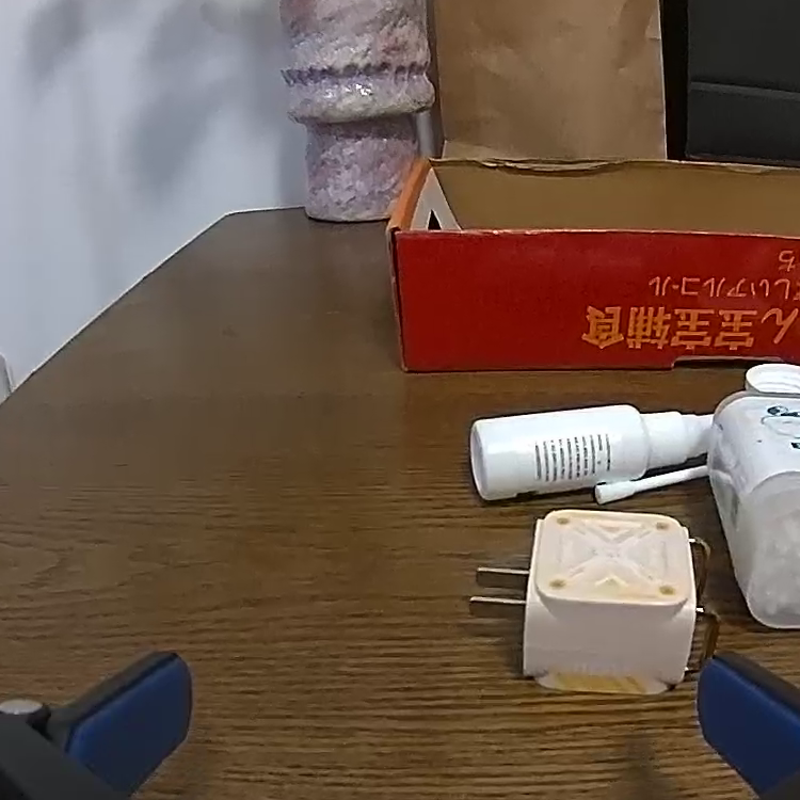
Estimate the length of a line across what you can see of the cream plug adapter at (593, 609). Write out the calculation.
Actual size: about 5.0 cm
Edge pixels: (591, 691), (597, 511)
Size in pixels = sqrt((597 - 591)^2 + (691 - 511)^2) = 180 px
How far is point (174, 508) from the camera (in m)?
0.294
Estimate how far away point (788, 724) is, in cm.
10.5
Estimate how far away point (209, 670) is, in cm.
21.9
